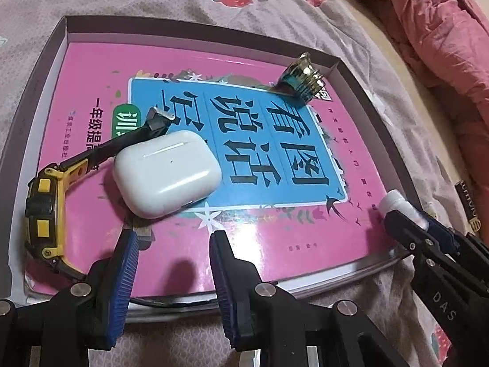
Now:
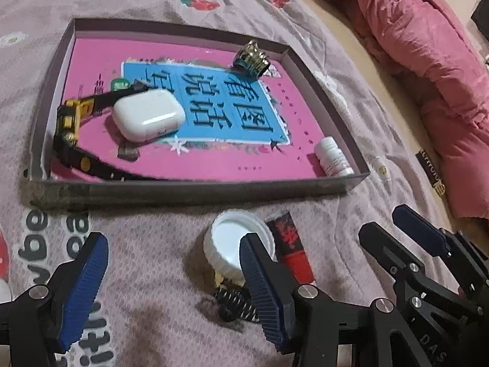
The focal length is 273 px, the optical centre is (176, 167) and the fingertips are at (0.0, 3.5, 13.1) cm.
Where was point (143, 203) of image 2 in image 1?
[160, 320]
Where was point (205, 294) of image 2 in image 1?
out of view
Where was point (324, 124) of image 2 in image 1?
[383, 166]
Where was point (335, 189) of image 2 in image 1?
[395, 262]
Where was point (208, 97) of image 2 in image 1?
[249, 134]
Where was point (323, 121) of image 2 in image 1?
[382, 163]
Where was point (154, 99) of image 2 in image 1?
[175, 151]
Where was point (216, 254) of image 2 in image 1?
out of view
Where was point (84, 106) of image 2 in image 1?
[72, 173]
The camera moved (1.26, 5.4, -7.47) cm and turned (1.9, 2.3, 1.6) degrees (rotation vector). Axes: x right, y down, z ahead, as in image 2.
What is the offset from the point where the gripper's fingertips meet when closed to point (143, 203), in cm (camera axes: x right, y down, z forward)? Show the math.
Same point in image 1: (160, 320)
Lens distortion: too large to triangulate
Depth ≈ 19.2 cm
Right of the camera = (x - centre x) · depth / focal length = (143 - 176) · 19.2 / 273 = -2.3 cm
Down from the camera = (y - centre y) · depth / focal length = (203 - 167) · 19.2 / 273 = 2.5 cm
Offset = (right, down, depth) - fingertips = (-2.3, 2.5, 19.2) - (0.0, 3.5, 13.1) = (-2.3, -1.0, 6.1) cm
Between the fingers? no
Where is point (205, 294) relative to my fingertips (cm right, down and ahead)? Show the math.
Same point in image 1: out of view, so can't triangulate
Depth ≈ 18.0 cm
Right of the camera ≈ 2.1 cm
Down from the camera ≈ 9.0 cm
Offset = (right, down, depth) - fingertips = (2.1, 9.0, 18.0) - (0.0, 3.5, 13.1) = (2.1, 5.5, 4.9) cm
Between the fingers? no
